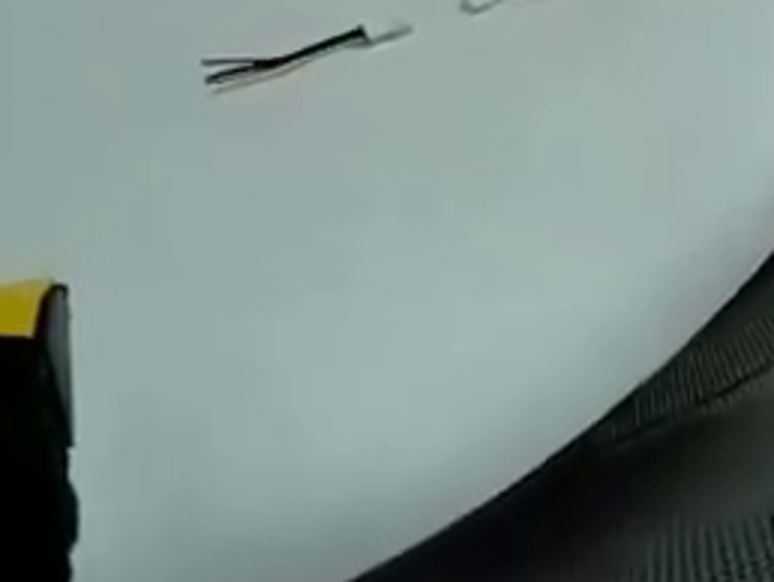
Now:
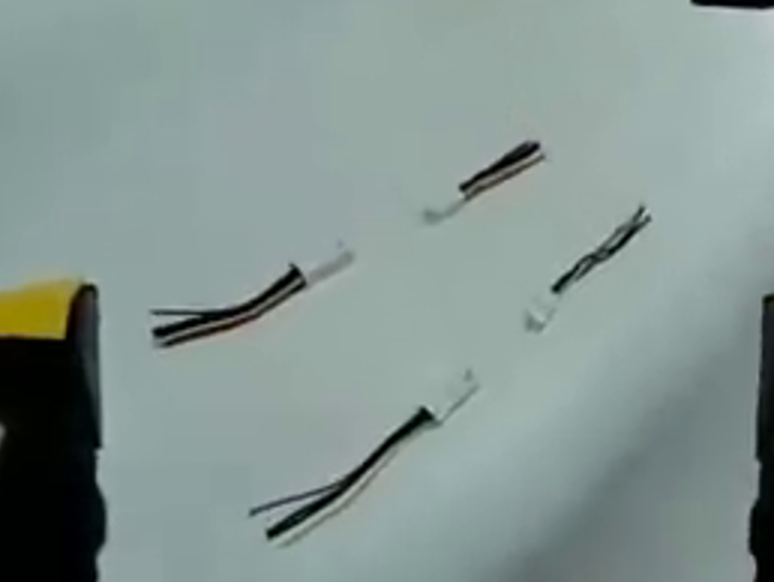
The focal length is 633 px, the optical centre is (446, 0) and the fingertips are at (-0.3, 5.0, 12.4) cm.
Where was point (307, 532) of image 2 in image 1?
[242, 86]
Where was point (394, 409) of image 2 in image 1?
[339, 26]
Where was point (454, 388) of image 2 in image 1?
[390, 25]
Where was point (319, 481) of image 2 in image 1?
[262, 55]
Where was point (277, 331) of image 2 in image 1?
out of view
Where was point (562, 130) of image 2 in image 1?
out of view
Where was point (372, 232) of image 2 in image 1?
out of view
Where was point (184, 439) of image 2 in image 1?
[173, 10]
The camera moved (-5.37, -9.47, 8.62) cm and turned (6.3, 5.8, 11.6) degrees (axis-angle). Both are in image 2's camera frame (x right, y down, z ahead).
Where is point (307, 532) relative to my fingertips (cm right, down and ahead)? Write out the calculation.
Match in image 1: (242, 86)
Lens distortion: too large to triangulate
Depth ~ 15.1 cm
Right of the camera ~ -4.6 cm
Down from the camera ~ 17.8 cm
From the fingertips = (right, down, depth) - fingertips = (-4.6, 17.8, 15.1) - (-0.3, 5.0, 12.4) = (-4.3, 12.8, 2.7) cm
Would the fingertips close on that exact spot? no
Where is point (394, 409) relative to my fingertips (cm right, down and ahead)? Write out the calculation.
Match in image 1: (339, 26)
Lens distortion: too large to triangulate
Depth ~ 19.9 cm
Right of the camera ~ -1.9 cm
Down from the camera ~ 15.2 cm
From the fingertips = (right, down, depth) - fingertips = (-1.9, 15.2, 19.9) - (-0.3, 5.0, 12.4) = (-1.6, 10.2, 7.5) cm
Would the fingertips close on that exact spot? no
